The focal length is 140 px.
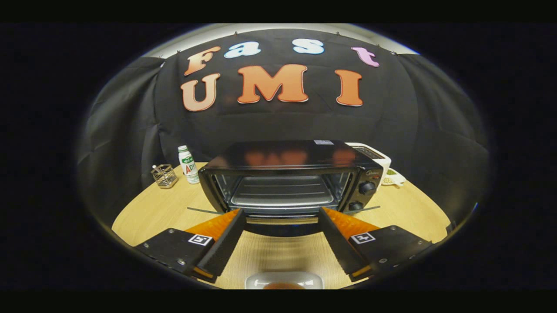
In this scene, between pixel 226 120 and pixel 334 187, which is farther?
pixel 226 120

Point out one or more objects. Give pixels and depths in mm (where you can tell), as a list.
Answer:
- toaster oven [289, 184]: 401 mm
- white appliance [377, 157]: 400 mm
- pale dish [283, 280]
- small white bottle [188, 164]: 509 mm
- wire holder [164, 175]
- wooden tabletop [143, 213]

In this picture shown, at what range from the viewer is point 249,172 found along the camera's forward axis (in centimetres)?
24.4

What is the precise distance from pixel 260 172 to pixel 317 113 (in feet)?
2.18

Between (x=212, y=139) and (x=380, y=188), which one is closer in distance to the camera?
(x=380, y=188)

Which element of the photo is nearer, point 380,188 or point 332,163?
point 332,163

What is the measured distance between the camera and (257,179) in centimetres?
43.7

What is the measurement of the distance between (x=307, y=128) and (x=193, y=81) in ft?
2.85

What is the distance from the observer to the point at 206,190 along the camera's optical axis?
0.27 m

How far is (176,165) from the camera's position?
101.7cm

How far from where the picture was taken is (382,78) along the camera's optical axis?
581 millimetres

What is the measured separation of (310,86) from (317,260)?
86.1 cm

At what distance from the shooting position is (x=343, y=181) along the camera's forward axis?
281mm

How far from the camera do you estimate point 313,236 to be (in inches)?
11.16

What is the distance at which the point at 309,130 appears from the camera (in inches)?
31.99

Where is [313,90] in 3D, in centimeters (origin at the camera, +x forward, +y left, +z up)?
(69.0, -17.6, 46.6)

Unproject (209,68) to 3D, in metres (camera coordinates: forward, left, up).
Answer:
(0.628, 0.474, 0.707)

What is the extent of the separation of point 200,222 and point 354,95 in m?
1.00
